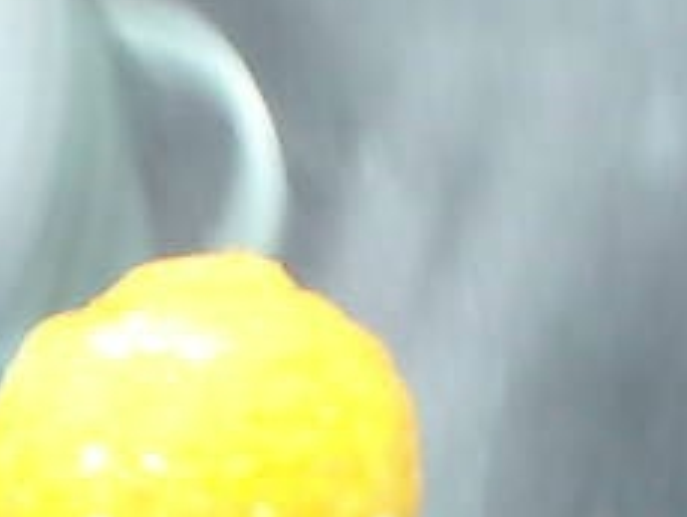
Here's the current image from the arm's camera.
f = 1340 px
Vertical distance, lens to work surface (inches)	13
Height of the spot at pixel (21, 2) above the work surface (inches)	5
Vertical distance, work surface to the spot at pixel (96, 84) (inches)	5
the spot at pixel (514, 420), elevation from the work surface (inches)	0
